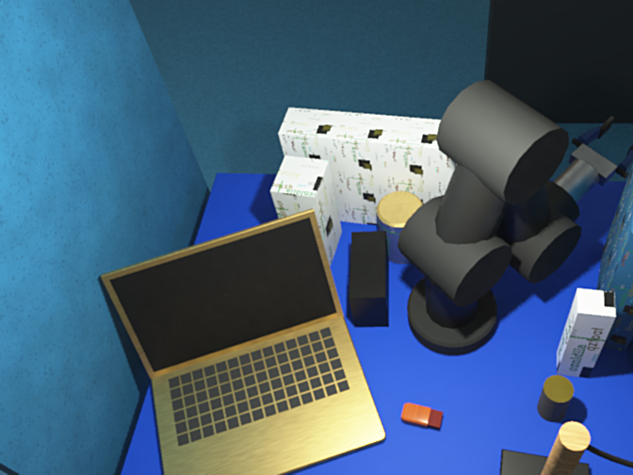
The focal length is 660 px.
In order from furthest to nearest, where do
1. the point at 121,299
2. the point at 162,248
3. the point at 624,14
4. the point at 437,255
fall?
the point at 624,14, the point at 162,248, the point at 121,299, the point at 437,255

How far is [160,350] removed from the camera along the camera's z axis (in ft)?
3.33

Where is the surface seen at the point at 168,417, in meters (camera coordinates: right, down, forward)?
(-0.223, 0.269, 0.991)

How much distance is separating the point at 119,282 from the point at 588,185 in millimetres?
696

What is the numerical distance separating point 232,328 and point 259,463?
0.21m

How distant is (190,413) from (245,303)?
0.594ft

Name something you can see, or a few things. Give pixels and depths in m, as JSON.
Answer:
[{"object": "plug", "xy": [421, 416], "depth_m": 0.930}, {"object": "box", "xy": [309, 193], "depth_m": 0.983}]

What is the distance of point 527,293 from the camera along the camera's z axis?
3.406 ft

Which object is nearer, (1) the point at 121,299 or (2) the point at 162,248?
(1) the point at 121,299

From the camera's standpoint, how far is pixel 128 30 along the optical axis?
101.1 cm

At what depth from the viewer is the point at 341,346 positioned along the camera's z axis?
1.02 meters

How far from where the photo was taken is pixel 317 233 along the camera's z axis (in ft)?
3.20

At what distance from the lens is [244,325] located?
3.354ft

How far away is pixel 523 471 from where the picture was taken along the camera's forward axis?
2.839 feet

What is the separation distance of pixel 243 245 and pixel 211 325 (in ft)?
0.47

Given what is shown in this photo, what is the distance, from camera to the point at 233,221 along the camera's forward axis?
1.22 meters

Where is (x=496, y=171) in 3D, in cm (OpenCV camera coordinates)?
(20.2, -7.4, 73.1)

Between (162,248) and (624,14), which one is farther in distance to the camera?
(624,14)
